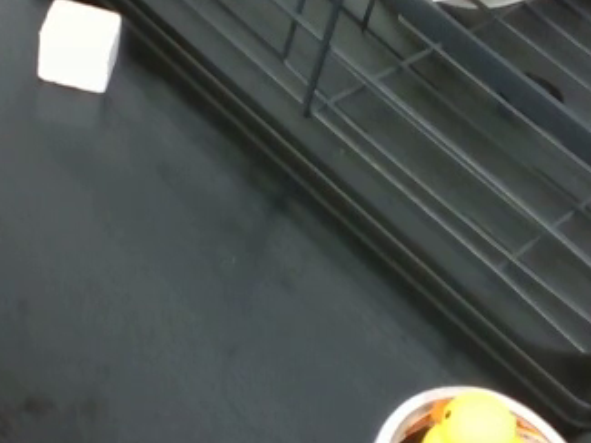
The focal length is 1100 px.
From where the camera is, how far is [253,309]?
522 millimetres

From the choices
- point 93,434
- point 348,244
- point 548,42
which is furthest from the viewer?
point 548,42

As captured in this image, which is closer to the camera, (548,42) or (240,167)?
(240,167)

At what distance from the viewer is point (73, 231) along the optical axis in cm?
52.3

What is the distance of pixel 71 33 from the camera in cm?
56.7

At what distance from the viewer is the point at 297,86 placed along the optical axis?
612 mm

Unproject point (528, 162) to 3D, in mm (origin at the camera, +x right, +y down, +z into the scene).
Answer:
(134, -34, 637)

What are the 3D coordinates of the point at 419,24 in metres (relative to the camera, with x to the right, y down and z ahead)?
(0.055, -0.088, 0.492)

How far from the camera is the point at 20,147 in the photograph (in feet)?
1.795

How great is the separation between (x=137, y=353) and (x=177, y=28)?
0.676ft

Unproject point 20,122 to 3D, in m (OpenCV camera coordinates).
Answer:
(-0.138, -0.050, 0.558)

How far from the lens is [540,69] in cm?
69.7

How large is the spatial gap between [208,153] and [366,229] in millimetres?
92

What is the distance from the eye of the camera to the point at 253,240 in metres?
0.550

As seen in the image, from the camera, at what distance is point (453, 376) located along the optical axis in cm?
53.1

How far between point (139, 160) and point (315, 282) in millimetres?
110

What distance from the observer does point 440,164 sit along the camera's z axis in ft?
2.006

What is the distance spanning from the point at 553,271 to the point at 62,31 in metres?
0.283

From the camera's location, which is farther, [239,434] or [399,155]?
[399,155]

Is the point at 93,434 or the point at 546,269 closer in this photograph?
the point at 93,434

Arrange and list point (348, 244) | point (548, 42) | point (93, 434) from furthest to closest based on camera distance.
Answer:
point (548, 42)
point (348, 244)
point (93, 434)

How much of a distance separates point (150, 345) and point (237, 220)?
0.091 m

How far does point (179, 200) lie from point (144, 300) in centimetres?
6.6
